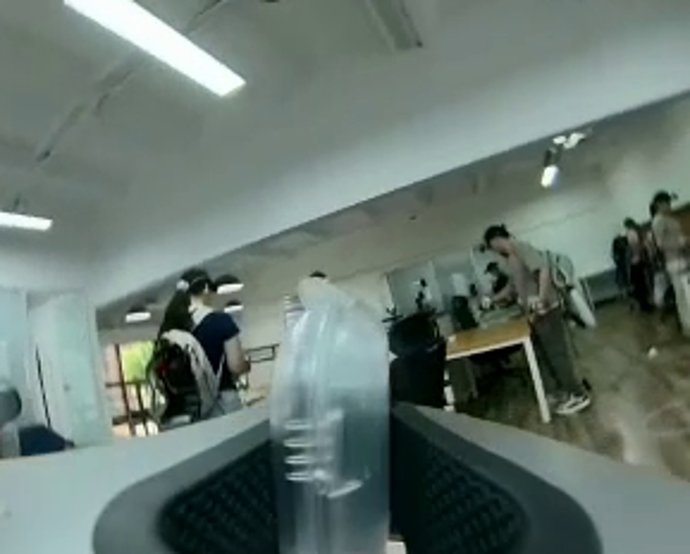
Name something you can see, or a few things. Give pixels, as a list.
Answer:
- calculator (325, 476)

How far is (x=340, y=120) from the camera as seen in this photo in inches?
121.30

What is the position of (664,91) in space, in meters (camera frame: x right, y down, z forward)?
(2.394, -1.323, 1.915)

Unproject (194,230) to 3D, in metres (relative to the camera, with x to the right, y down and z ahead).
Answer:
(-1.696, -0.503, 3.880)

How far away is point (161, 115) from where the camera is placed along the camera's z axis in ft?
10.805

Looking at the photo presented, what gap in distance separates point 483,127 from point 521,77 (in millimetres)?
528

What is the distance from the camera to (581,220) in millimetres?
4498

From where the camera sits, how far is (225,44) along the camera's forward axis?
253.7 cm

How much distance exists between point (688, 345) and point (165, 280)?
18.211ft

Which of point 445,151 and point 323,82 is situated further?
point 323,82

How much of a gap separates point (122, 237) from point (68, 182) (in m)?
1.027

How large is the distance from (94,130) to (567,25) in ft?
15.102

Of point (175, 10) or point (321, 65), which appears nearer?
point (175, 10)

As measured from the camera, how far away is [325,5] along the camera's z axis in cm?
233.6

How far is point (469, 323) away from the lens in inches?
154.77

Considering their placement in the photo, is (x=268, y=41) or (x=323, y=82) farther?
(x=323, y=82)

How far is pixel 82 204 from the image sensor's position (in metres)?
4.522

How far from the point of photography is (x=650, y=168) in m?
3.913
